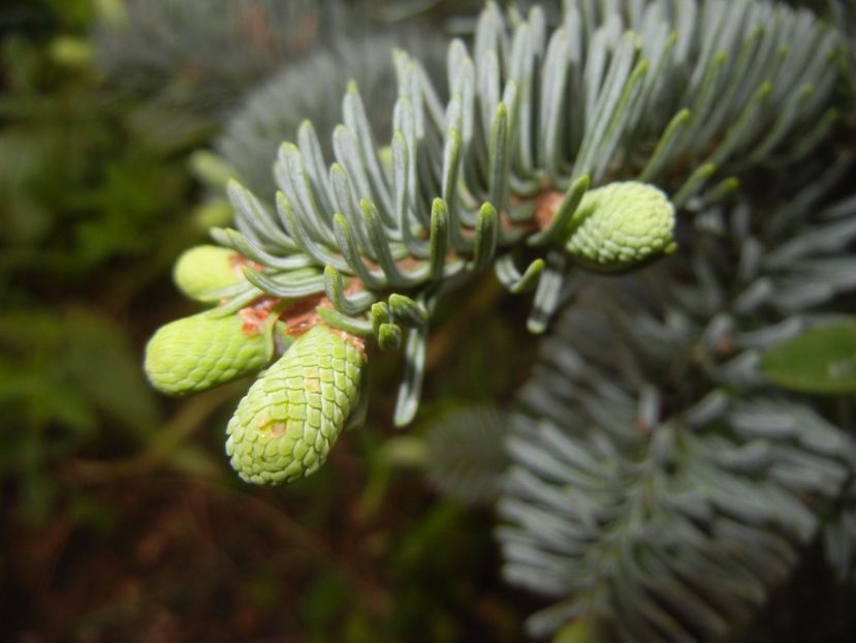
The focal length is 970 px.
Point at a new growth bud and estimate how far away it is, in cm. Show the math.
Position in the image: (202, 353)
Edges: (145, 365), (264, 340)
Span in pixels = √((264 − 145)² + (365 − 340)²) = 122 px
True span ≈ 1.3 cm
Depth = focal length × true span / span in pixels = 970 × 1.3 / 122 = 10.3 cm
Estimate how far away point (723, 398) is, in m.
0.14
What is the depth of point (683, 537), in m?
0.14
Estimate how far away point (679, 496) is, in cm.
13.6
